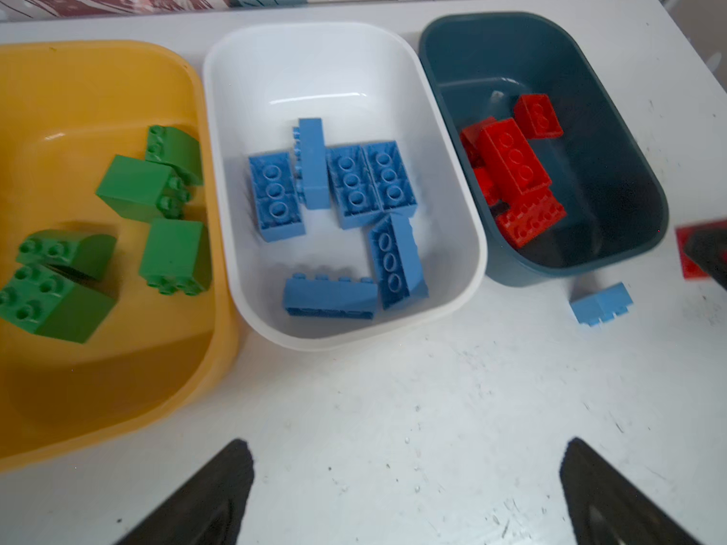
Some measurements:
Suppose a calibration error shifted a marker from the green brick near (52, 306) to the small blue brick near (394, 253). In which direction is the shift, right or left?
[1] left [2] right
[2]
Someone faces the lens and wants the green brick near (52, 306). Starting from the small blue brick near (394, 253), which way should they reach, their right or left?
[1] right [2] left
[1]
